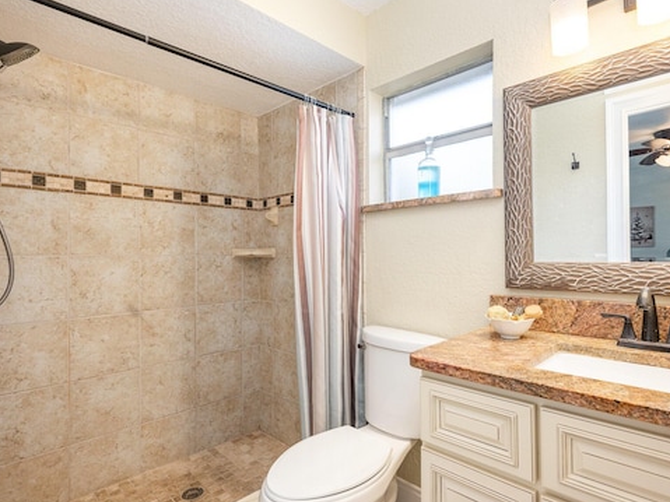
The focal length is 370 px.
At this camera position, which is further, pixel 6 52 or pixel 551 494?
pixel 6 52

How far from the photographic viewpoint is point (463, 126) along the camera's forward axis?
1675 mm

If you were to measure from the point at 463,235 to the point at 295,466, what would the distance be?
1.07m

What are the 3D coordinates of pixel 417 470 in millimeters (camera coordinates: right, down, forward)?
(388, 1018, 1689)

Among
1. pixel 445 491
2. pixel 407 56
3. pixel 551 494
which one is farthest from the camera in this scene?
pixel 407 56

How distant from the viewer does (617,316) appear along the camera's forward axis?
1061mm

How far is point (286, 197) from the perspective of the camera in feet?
7.68

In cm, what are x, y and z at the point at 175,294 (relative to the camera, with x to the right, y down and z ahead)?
(-92, 25, 220)

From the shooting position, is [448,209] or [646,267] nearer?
[646,267]

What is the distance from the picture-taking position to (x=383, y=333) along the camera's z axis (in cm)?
163

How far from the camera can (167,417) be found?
2157mm

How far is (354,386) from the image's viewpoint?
1.77 metres

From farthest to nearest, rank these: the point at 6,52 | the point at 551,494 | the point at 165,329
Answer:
the point at 165,329 > the point at 6,52 > the point at 551,494

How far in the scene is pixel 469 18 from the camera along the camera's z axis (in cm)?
151

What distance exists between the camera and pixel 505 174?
4.50ft

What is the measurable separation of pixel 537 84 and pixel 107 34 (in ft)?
5.87

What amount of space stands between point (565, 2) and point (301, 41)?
107 centimetres

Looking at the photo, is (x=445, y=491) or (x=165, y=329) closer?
(x=445, y=491)

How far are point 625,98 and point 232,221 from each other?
211cm

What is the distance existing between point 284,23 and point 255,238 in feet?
4.45

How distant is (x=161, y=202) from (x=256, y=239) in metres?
0.63

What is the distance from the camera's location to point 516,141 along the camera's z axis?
1.34 metres

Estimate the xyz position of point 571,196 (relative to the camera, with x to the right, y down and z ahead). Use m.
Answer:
(0.83, -0.19, 1.23)
